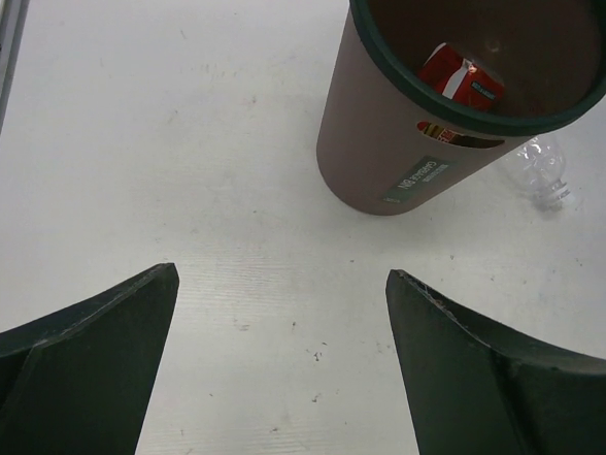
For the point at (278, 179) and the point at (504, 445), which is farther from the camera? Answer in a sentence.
The point at (278, 179) sits farther back.
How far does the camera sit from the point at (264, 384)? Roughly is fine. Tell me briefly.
0.42 m.
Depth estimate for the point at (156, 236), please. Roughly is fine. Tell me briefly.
Depth: 0.44 m.
